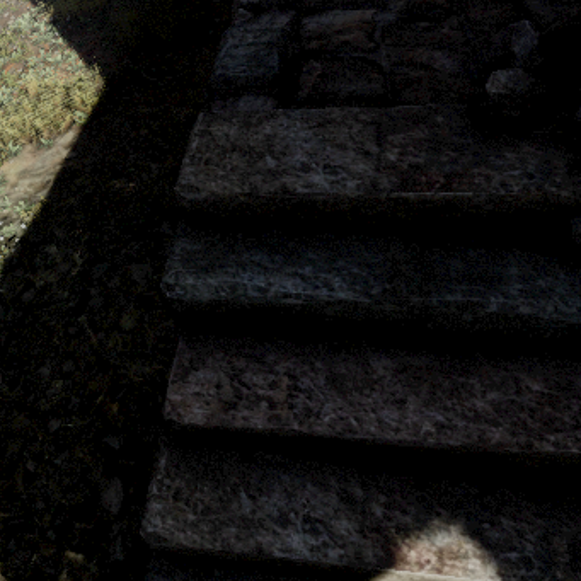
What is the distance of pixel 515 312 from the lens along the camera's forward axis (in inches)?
114

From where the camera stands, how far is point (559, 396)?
2.91 m

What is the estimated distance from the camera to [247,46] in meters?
4.12

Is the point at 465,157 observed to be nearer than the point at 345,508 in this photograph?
No

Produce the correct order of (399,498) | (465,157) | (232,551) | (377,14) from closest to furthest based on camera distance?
(232,551)
(399,498)
(465,157)
(377,14)

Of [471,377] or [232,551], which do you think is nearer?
[232,551]

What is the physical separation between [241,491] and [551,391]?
1.63 m

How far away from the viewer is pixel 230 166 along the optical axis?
125 inches

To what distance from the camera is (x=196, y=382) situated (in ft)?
9.62

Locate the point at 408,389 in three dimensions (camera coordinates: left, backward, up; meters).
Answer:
(-0.59, -2.92, -0.52)

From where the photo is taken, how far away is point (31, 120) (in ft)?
19.1

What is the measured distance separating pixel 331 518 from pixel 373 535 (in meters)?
0.21

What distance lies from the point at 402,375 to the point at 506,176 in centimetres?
115

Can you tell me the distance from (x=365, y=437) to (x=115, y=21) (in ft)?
20.6

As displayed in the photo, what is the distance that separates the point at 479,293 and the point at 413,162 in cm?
80

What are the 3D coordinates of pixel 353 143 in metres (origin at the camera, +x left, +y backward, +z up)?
(-0.34, -3.30, 0.83)

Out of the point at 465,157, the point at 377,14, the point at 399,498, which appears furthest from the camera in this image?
the point at 377,14

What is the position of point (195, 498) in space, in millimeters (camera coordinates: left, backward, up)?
(509, -2779, -1106)

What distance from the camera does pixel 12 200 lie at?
524 centimetres

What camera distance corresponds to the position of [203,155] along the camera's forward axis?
3.25 m

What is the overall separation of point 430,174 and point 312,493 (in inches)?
70.4

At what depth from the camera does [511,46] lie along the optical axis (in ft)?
12.2
